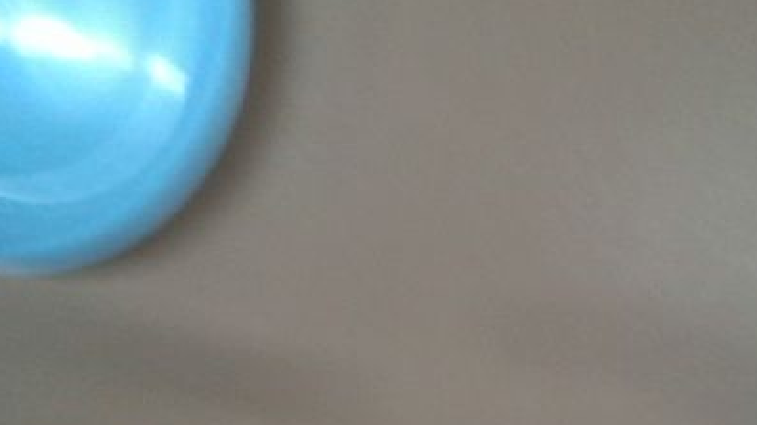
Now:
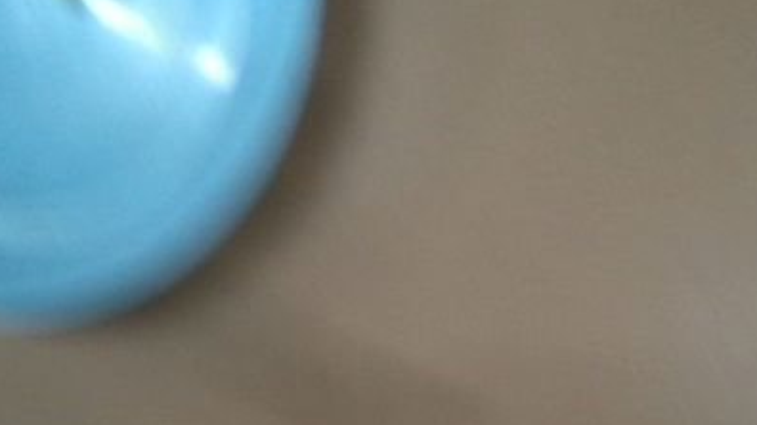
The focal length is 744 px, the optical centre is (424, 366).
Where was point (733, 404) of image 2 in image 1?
[617, 205]
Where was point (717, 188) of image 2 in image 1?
[568, 42]
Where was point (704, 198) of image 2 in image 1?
[560, 52]
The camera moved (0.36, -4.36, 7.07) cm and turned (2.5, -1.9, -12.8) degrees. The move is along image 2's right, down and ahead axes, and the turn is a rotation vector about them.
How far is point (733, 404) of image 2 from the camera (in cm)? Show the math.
In image 1: (617, 205)
Lens distortion: small
Corrected for the turn = (617, 205) rotated by (-2.5, 1.9, 12.8) degrees = (669, 286)
Parallax in y = 286 - 404 = -118 px
Pixels from centre = 286 - 366 = -80 px
Depth = (focal length · move down - pixels from centre · move ahead) / parallax = (744 · (-4.36) - (-80) · 7.07) / (-118) = (-3243.84 - (-565.6)) / (-118) = -2678.24 / (-118) = 22.7 cm
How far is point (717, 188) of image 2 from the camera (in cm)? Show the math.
In image 1: (568, 42)
Lens distortion: small
Corrected for the turn = (568, 42) rotated by (-2.5, 1.9, 12.8) degrees = (655, 119)
Parallax in y = 119 - 188 = -69 px
Pixels from centre = 119 - 366 = -247 px
Depth = (focal length · move down - pixels from centre · move ahead) / parallax = (744 · (-4.36) - (-247) · 7.07) / (-69) = (-3243.84 - (-1746.29)) / (-69) = -1497.55 / (-69) = 21.7 cm
